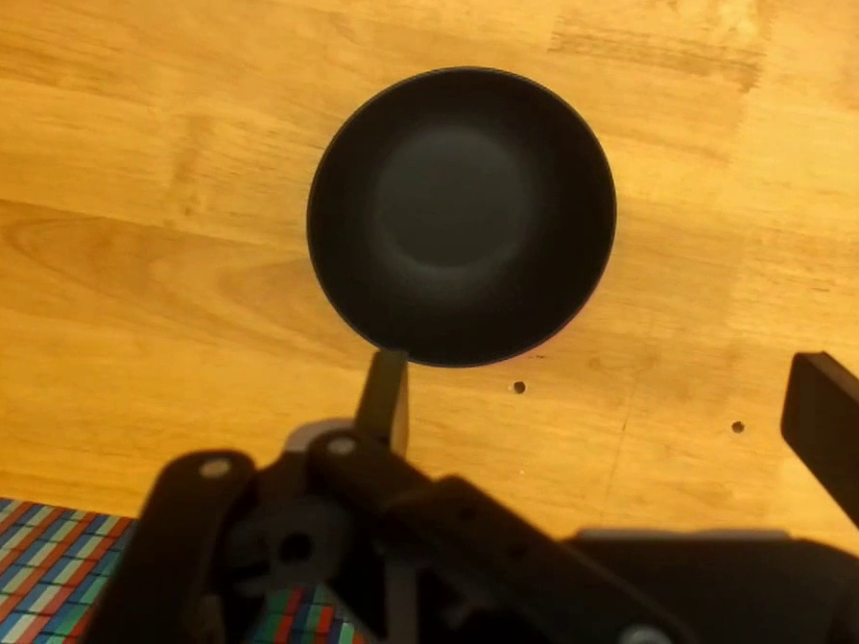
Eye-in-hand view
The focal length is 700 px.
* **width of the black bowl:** 17 centimeters.
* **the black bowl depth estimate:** 46 centimeters.
